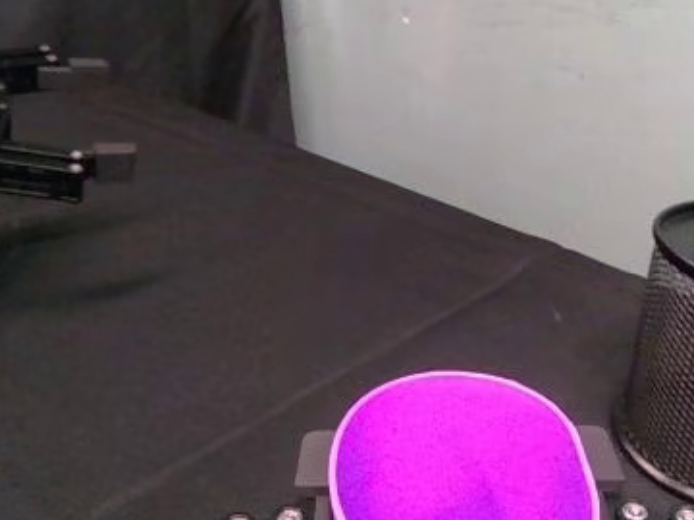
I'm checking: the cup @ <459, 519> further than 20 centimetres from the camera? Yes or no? No.
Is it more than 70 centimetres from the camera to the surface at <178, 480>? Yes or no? No.
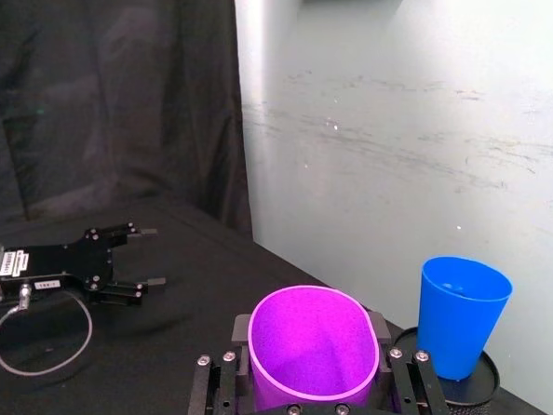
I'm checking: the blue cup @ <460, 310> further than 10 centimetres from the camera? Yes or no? Yes.
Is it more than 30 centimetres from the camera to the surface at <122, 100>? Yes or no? Yes.
